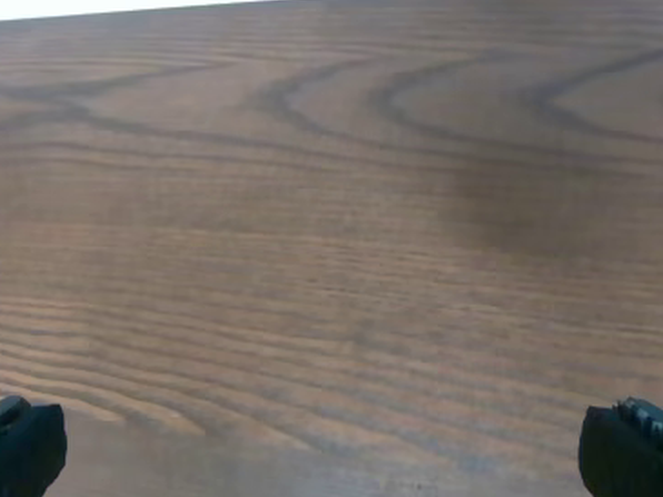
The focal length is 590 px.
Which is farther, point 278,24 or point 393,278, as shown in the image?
point 278,24

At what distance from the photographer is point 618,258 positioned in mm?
367

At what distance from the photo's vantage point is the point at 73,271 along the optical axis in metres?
0.456

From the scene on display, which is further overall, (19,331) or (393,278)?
(19,331)

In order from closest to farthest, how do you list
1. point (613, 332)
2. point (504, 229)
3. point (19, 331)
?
point (613, 332), point (504, 229), point (19, 331)

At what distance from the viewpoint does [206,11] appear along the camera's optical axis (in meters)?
0.507

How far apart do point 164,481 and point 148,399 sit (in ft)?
0.180

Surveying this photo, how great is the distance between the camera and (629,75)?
1.316 ft

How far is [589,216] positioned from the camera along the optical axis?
37.9 centimetres

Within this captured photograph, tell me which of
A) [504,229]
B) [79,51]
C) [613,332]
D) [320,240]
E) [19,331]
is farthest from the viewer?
[79,51]

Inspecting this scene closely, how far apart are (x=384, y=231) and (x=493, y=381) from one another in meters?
0.121

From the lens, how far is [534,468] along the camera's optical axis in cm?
34.3

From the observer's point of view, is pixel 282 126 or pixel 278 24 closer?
pixel 282 126

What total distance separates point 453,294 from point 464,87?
15.5 cm

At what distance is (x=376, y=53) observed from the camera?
453mm

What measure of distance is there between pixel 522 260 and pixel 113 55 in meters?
0.390

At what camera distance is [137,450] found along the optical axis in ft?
1.313

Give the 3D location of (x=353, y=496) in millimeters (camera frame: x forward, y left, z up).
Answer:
(360, -13, -149)

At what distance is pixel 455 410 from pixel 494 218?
12.7cm

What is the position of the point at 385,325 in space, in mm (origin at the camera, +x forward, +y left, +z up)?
(388, -35, -50)

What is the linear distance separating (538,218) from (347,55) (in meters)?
0.195

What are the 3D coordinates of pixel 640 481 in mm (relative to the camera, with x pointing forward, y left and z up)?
(81, -42, -31)

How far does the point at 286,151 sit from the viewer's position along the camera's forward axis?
1.461ft
